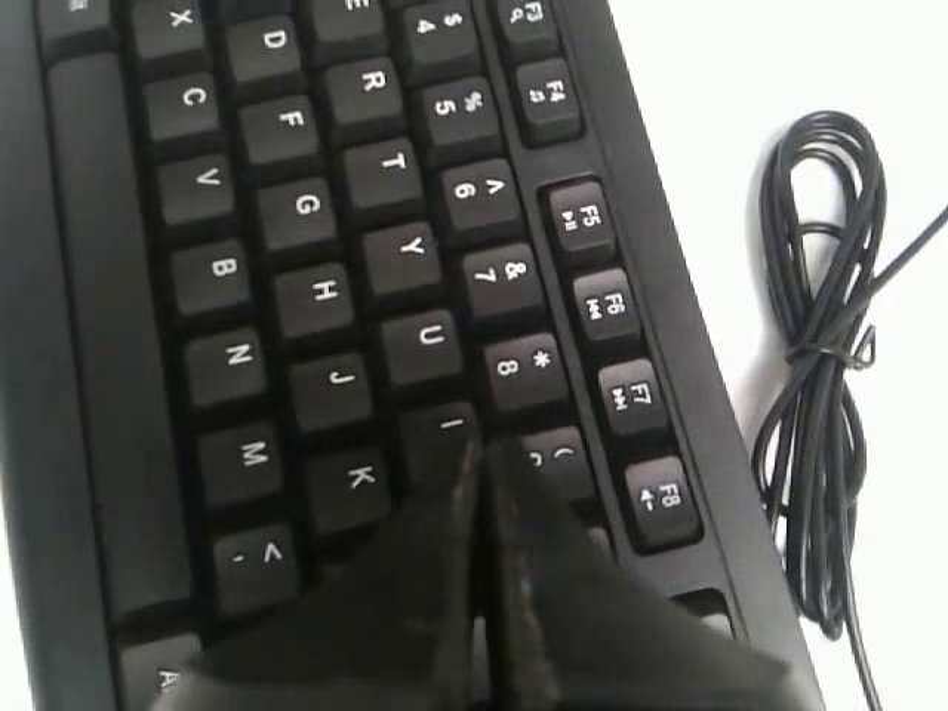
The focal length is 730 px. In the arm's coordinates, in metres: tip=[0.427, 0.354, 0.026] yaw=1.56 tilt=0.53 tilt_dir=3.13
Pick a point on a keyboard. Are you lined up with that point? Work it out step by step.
Keyboard: pixel (296, 224)
Where the gripper would land: (478, 523)
Gap right in the picture ~ -0.038 m
Gap up in the picture ~ 0.059 m
Picture right, in the arm's axes = (cos(yaw), sin(yaw)) = (cos(1.56), sin(1.56)) = (0.011, 1.000)
Picture up, in the arm's axes = (-sin(yaw), cos(yaw)) = (-1.000, 0.011)
Move = gap right * picture right + gap up * picture up = -0.038 * (0.011, 1.000) + 0.059 * (-1.000, 0.011) = (-0.059, -0.037) m
New position = tip + move = (0.427, 0.354) + (-0.059, -0.037) = (0.368, 0.317) m
Distance to move = sqrt((-0.059)**2 + (-0.037)**2) = 0.070 m
Lined up (within 0.02 m)? 0.070 >= 0.02, so no
